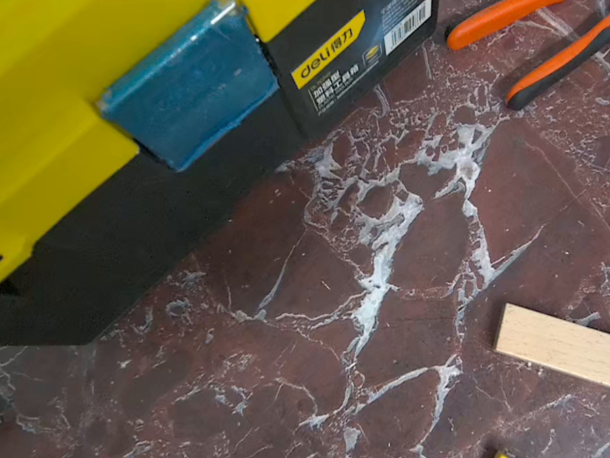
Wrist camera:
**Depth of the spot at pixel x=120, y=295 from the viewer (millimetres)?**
Approx. 319 millimeters

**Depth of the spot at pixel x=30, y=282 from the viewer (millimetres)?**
Approx. 241 millimeters

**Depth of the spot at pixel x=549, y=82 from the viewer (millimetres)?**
Approx. 301 millimeters

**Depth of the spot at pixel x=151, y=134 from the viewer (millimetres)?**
Approx. 213 millimeters

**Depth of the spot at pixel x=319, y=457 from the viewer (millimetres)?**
Approx. 290 millimeters

